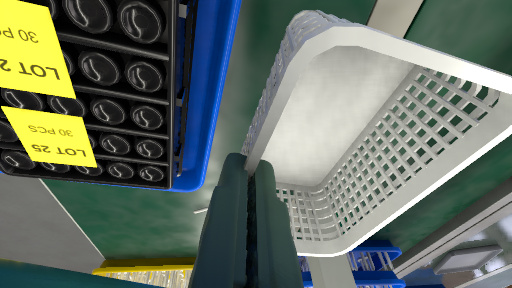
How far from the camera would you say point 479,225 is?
0.514 metres

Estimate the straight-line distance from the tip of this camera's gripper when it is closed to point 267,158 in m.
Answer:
0.050

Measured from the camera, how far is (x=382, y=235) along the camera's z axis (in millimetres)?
570

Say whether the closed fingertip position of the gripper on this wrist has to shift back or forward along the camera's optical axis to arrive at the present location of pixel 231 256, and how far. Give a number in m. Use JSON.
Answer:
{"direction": "back", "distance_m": 0.079}

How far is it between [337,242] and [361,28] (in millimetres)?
169

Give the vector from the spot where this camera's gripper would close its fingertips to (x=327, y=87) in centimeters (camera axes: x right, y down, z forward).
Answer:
(5.0, -4.3, 0.4)

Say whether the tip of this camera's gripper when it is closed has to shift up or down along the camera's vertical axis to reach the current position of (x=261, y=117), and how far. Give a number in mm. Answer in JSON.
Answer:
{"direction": "up", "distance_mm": 21}

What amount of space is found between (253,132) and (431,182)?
3.87 inches

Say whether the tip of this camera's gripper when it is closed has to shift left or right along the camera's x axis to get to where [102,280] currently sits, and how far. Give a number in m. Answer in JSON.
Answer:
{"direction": "left", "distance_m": 0.020}

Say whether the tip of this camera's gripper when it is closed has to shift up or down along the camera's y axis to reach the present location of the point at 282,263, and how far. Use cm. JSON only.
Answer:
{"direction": "down", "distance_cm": 2.6}

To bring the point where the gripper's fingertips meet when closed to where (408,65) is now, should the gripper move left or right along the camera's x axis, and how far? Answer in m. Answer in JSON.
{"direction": "right", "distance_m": 0.096}

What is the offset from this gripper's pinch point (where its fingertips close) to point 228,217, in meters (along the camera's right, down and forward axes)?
(-0.003, 0.016, -0.066)

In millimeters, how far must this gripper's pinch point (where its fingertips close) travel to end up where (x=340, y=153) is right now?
88

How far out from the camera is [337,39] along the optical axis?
7.1 cm

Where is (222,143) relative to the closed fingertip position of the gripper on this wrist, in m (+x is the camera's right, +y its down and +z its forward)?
(-0.039, -0.009, 0.180)

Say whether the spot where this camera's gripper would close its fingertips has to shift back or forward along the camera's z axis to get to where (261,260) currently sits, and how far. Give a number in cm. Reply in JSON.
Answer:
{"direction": "back", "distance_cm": 7.6}

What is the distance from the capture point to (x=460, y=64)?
0.260 feet

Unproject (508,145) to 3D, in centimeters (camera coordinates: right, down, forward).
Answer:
(37.8, 0.2, 36.4)

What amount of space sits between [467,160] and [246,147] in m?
0.111

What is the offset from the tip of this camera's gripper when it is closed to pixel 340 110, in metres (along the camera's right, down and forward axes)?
(0.063, -0.031, 0.018)
